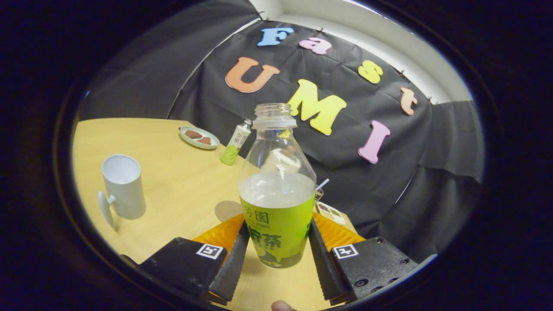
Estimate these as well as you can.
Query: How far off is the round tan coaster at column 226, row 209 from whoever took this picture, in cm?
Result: ~30.5 cm
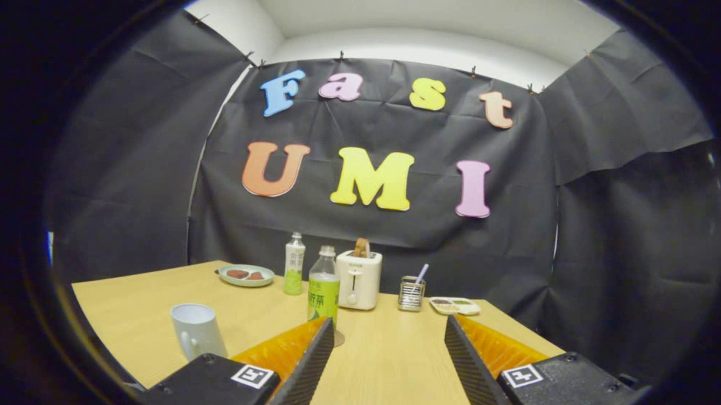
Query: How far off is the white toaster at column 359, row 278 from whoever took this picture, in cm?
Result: ~62.2 cm
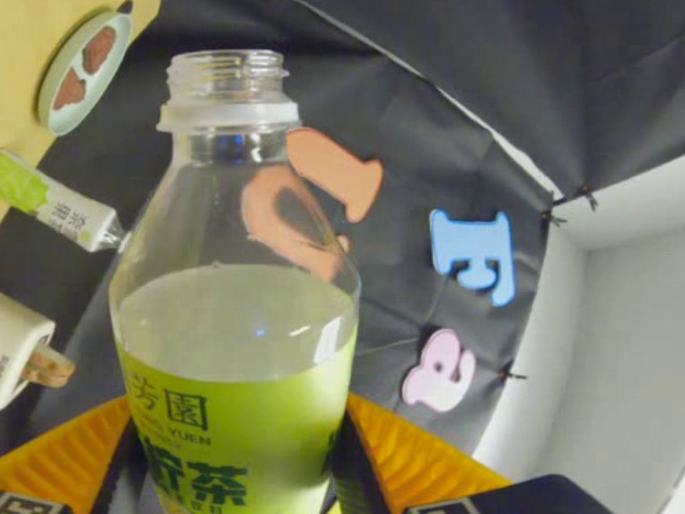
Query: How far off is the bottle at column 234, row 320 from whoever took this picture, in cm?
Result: ~9.1 cm
